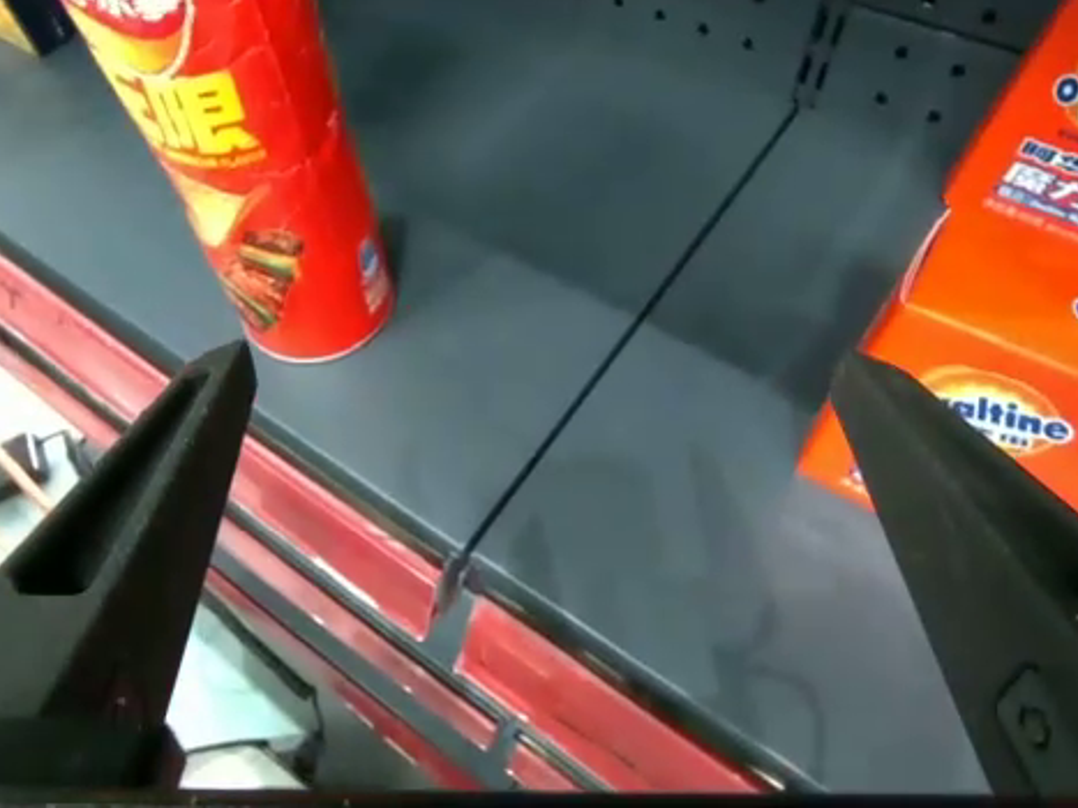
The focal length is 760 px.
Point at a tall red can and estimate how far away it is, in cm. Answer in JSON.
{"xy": [204, 42], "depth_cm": 19.6}
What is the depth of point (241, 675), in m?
1.079
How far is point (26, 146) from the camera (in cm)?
41.6
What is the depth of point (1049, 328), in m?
0.196
